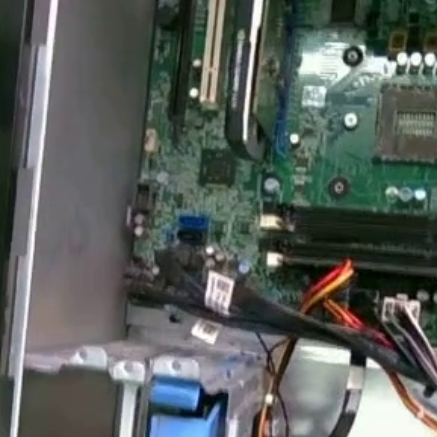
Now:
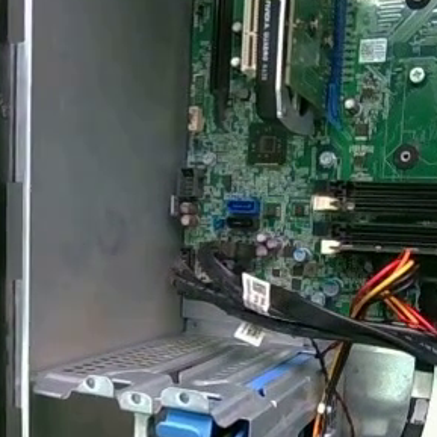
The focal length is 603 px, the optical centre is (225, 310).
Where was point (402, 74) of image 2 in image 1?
[338, 118]
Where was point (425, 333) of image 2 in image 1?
[360, 331]
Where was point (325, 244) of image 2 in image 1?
[271, 256]
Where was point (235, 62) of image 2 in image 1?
[193, 93]
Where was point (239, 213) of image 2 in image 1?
[190, 228]
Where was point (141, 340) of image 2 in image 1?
[94, 340]
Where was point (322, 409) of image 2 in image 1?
[270, 398]
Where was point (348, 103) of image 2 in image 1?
[293, 138]
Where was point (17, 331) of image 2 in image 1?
[16, 305]
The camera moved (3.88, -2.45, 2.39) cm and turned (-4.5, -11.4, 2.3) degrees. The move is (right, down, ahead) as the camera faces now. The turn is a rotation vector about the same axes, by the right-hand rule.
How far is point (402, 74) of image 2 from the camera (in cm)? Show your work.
Same point in image 1: (338, 118)
Lens distortion: small
Without the rotation = (338, 118) rotated by (4.5, 11.4, -2.3) degrees = (465, 43)
Shift in x = 465 - 402 = 63 px
Pixels from centre = 465 - 225 = 240 px
Depth = (focal length * move right - pixels from centre * move ahead) / shift = (603 * 3.88 - 240 * 2.39) / 63 = (2339.64 - 573.6) / 63 = 1766.04 / 63 = 28.0 cm
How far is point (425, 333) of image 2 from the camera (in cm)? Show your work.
Same point in image 1: (360, 331)
Lens distortion: small
Without the rotation = (360, 331) rotated by (4.5, 11.4, -2.3) degrees = (494, 275)
Shift in x = 494 - 425 = 69 px
Pixels from centre = 494 - 225 = 269 px
Depth = (focal length * move right - pixels from centre * move ahead) / shift = (603 * 3.88 - 269 * 2.39) / 69 = (2339.64 - 642.91) / 69 = 1696.73 / 69 = 24.6 cm
